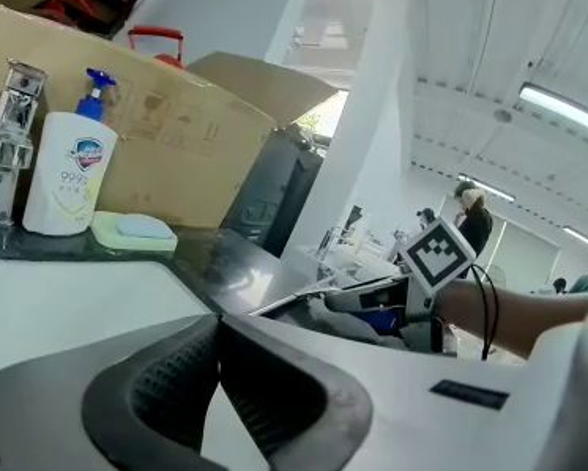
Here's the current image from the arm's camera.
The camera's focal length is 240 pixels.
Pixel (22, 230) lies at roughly 0.158 m from the camera.
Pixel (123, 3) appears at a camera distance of 0.926 m.
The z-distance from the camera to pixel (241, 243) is 0.545 m.
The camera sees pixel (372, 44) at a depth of 1.417 m.
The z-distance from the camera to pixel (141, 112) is 0.254 m.
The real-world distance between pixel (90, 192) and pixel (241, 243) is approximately 0.358 m.
